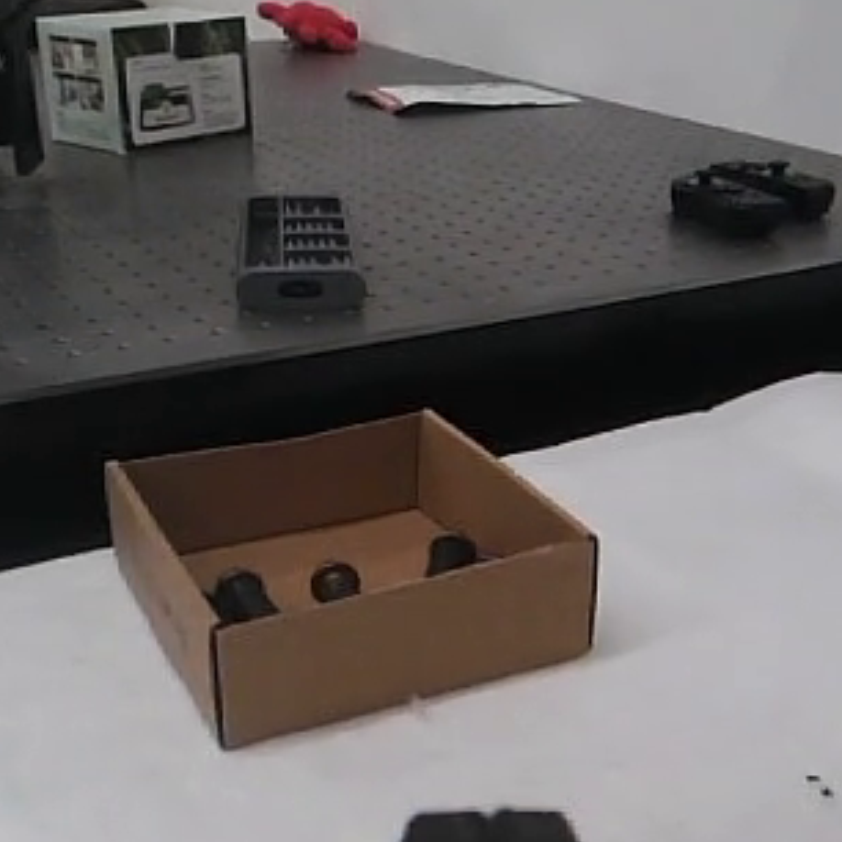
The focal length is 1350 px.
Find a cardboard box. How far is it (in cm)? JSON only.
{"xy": [364, 496], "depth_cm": 61.8}
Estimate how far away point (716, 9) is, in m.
1.242
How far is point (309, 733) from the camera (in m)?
0.473
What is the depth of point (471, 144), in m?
1.202
